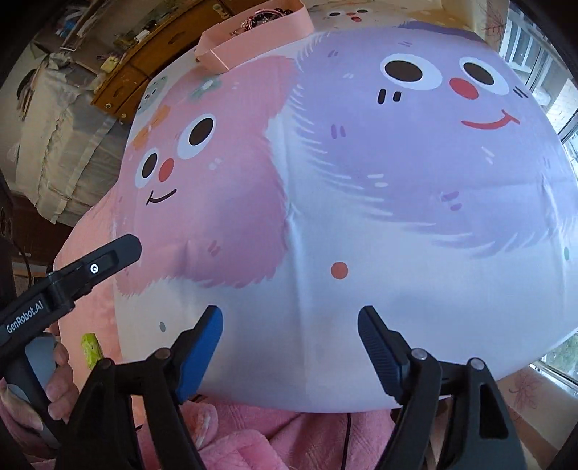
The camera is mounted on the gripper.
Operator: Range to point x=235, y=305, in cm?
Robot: Roughly 18.3 cm.
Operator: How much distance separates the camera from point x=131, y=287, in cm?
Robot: Roughly 25.4 cm.
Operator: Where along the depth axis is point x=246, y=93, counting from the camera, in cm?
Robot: Roughly 22.8 cm.
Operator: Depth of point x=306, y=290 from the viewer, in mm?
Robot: Roughly 162 mm.
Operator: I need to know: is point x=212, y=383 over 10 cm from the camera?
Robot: Yep.
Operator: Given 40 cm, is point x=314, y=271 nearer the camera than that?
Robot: Yep.
